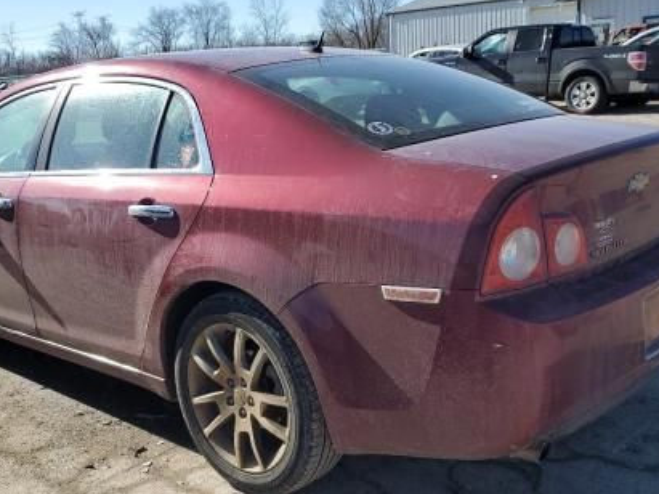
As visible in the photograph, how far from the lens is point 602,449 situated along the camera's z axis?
326 cm

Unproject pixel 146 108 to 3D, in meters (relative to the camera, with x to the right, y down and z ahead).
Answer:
(-0.75, -0.57, 3.35)

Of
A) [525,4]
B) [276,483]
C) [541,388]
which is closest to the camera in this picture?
[541,388]

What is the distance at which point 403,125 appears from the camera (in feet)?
9.64

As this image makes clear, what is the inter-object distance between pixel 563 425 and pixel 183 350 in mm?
1381

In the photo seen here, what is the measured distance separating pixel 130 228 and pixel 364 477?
1.30 meters

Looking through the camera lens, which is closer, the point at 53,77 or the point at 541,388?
the point at 541,388

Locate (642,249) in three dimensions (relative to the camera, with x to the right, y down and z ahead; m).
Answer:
(1.06, 0.01, 2.86)

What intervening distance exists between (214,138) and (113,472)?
1.40 meters

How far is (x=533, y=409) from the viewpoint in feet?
7.71

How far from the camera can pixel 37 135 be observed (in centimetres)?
378

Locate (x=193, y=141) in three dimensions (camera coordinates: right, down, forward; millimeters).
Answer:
(-512, -394, 3095)

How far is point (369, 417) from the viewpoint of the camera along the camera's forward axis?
8.38ft

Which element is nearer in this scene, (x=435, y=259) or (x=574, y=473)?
(x=435, y=259)

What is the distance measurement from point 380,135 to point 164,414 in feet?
5.89

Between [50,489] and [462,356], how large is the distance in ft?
5.87

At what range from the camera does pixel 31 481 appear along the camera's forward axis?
3254 millimetres

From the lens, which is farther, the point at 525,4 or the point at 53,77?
the point at 525,4

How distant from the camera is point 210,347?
298cm

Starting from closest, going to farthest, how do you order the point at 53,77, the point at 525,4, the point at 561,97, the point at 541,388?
the point at 541,388, the point at 53,77, the point at 561,97, the point at 525,4

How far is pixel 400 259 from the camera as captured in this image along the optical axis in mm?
2407

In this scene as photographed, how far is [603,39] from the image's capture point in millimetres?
32186

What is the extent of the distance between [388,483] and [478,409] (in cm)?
88
